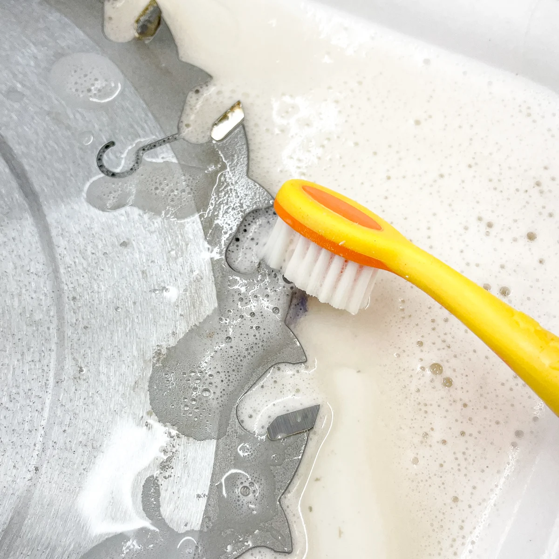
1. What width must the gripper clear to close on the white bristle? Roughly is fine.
~1 centimetre
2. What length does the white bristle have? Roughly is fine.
~2 centimetres
